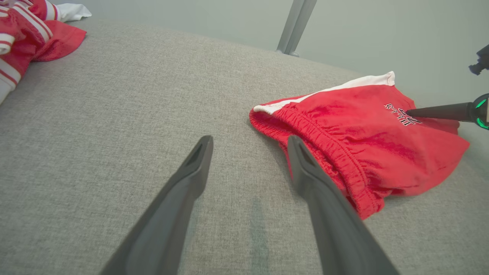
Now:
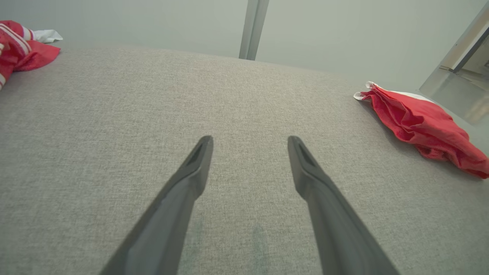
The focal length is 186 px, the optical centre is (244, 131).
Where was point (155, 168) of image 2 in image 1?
[191, 231]
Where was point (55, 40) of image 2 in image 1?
[82, 17]
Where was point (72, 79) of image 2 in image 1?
[96, 79]
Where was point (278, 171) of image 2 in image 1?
hidden
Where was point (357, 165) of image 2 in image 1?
[435, 240]
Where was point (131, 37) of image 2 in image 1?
[165, 12]
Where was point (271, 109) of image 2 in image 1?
hidden
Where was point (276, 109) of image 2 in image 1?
hidden
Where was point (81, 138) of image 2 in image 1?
[103, 175]
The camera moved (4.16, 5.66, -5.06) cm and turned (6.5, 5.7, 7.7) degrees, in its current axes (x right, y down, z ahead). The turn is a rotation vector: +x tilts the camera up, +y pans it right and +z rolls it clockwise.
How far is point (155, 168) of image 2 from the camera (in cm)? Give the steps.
Same point in image 1: (191, 231)
Lens distortion: small
Corrected for the turn = (191, 231) rotated by (-6.5, -5.7, -7.7) degrees = (183, 272)
Parallax in y = 272 - 168 = 104 px
Pixels from centre = 272 - 131 = 141 px
Depth = (focal length × move down - pixels from centre × move ahead) / parallax = (186 × 5.66 - 141 × (-5.06)) / 104 = (1052.76 - (-713.46)) / 104 = 1766.22 / 104 = 17.0 cm
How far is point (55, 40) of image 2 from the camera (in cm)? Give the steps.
Same point in image 1: (82, 17)
Lens distortion: too large to triangulate
Depth by eye ≈ 33.8 cm
